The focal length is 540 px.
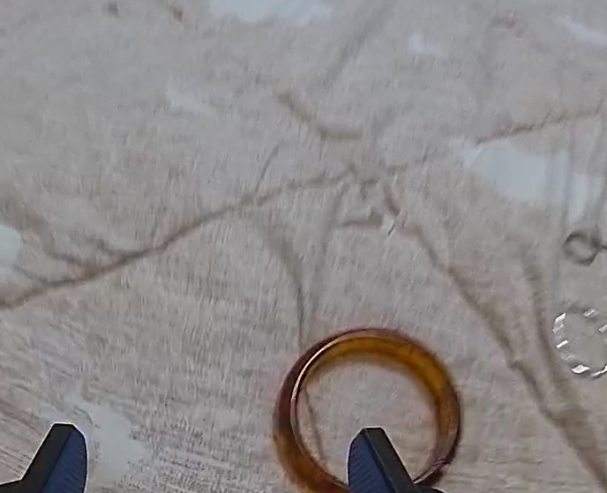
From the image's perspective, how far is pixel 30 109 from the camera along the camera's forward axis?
0.297 meters

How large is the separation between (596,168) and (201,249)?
0.885 feet

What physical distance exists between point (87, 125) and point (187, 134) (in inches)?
2.34

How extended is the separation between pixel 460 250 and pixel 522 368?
0.066 metres

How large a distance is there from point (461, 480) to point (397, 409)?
0.040 metres

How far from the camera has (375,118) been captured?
13.05 inches

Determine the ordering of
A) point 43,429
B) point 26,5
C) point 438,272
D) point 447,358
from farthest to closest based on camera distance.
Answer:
1. point 26,5
2. point 438,272
3. point 447,358
4. point 43,429

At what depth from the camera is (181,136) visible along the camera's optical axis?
0.958ft

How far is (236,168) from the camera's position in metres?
0.279

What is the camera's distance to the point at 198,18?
16.10 inches

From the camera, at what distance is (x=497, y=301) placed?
248 mm

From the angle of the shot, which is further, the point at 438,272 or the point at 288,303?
the point at 438,272

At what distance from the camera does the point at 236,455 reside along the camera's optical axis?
19.3cm

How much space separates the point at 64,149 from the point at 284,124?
0.417ft

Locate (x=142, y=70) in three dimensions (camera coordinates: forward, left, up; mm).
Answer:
(342, 105, 120)

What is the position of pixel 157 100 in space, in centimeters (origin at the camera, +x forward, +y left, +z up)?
(31.5, 8.6, 9.0)

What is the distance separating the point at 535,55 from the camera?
1.431ft

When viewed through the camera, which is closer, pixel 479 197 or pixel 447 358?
pixel 447 358

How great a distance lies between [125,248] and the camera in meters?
0.242

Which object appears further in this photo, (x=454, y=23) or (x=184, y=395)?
(x=454, y=23)

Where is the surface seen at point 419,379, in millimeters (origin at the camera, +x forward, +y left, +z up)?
(222, -50, -55)

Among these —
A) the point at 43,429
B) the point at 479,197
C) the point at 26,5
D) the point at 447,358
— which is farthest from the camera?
the point at 26,5

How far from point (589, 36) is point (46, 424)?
610mm
